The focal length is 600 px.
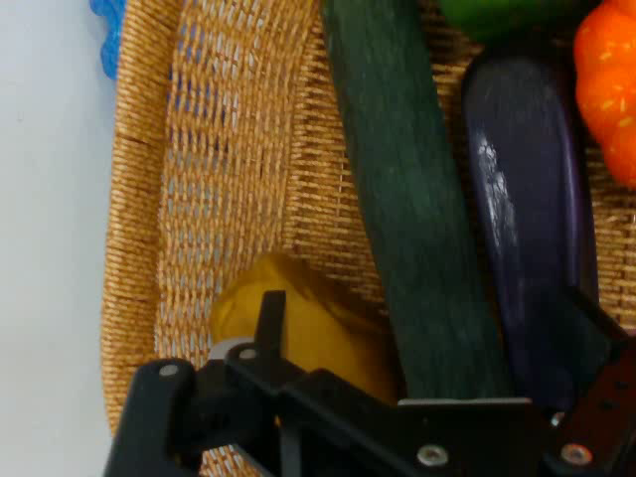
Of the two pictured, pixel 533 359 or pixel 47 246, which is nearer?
pixel 533 359

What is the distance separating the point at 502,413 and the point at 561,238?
92mm

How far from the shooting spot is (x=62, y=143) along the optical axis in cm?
40.0

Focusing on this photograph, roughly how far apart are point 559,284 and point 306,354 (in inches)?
3.72

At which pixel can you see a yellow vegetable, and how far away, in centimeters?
[298, 318], 23.4 centimeters

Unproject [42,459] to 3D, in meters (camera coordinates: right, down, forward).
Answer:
(-0.171, 0.138, 0.376)

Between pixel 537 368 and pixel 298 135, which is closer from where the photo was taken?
pixel 537 368

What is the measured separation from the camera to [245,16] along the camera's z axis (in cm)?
27.5

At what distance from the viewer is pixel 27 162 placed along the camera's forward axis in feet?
1.29

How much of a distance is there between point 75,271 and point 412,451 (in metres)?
0.34

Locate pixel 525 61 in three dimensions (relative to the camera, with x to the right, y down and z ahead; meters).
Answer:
(0.069, -0.059, 0.202)

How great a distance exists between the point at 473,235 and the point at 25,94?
320mm

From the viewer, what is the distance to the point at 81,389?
38.1 cm

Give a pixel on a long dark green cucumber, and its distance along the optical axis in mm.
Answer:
[397,199], 218 mm

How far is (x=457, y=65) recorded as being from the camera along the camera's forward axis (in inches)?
9.80

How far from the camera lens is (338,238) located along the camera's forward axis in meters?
0.28

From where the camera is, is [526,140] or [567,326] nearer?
[567,326]

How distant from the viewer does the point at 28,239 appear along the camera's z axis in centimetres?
38.9

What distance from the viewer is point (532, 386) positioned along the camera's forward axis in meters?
0.20

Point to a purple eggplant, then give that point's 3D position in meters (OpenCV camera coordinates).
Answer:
[532,199], at (0.070, -0.013, 0.198)
